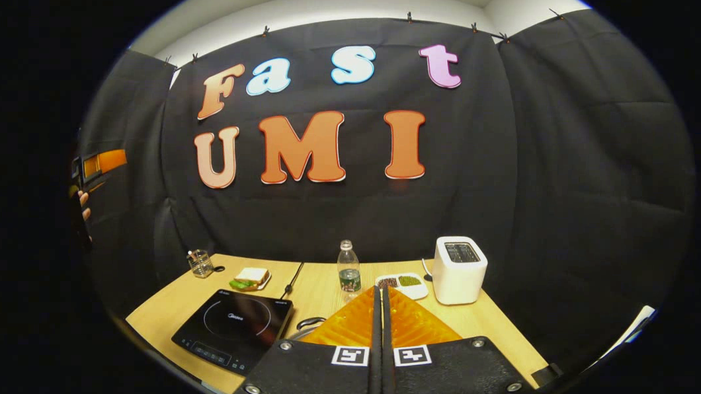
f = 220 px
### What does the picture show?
A fisheye view over a gripper with orange fingers shows a wooden table holding a cooktop, a bottle and other kitchen items, in front of a black curtain with colorful letters.

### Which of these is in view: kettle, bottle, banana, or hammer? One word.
Bottle

### Looking at this photo, what's the depth of the white divided dish at (402, 283)? Tell me briefly.
It's 60.1 cm away.

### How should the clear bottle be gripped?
Gently around its middle, keeping it upright.

